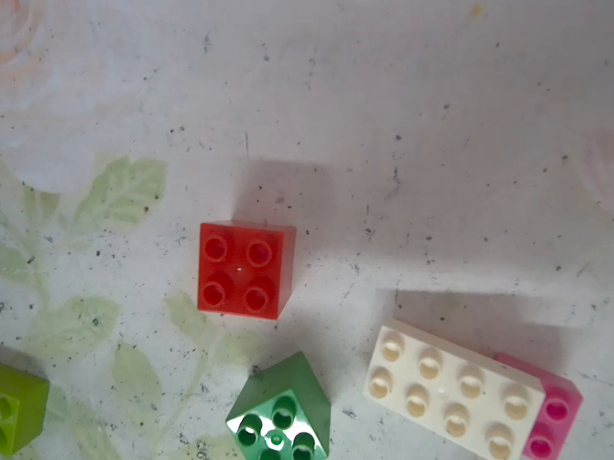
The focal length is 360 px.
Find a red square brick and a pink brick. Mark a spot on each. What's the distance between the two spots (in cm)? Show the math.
Red square brick: pixel (245, 269), depth ~ 13.8 cm
Pink brick: pixel (553, 417), depth ~ 14.3 cm
Difference across the image ~ 13.3 cm
Depth difference = 14.3 - 13.8 = 0.5 cm
Total distance = sqrt(difference across the image**2 + depth difference**2) = sqrt(13.3**2 + 0.5**2) = 13.3 cm
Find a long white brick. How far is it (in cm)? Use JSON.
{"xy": [452, 391], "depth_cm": 14.5}
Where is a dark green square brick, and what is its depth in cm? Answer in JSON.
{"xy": [278, 423], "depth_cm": 14.5}
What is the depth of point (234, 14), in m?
0.158
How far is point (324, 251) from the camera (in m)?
0.172
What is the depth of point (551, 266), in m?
0.163
